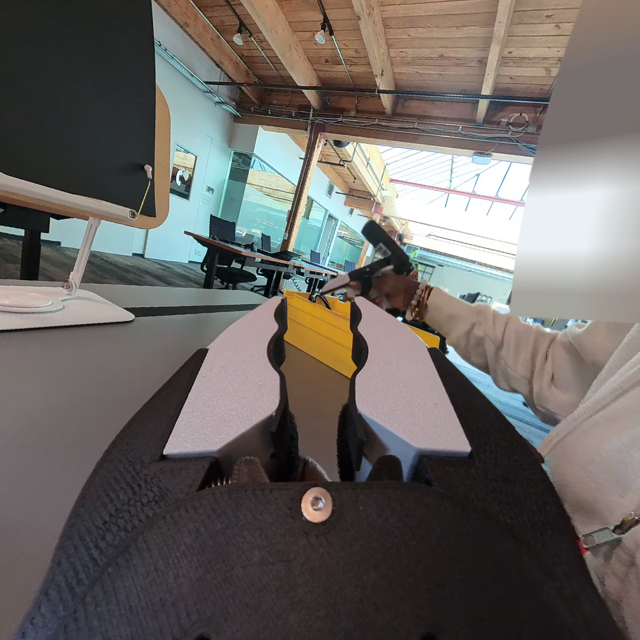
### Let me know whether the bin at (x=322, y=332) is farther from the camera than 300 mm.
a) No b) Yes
b

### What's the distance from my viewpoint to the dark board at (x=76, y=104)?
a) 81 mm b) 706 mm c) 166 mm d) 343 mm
d

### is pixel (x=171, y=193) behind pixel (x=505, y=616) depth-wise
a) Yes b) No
a

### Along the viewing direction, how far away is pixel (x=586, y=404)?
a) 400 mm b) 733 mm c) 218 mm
c

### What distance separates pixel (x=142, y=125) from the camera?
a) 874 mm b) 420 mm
b

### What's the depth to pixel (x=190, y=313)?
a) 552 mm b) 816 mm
a

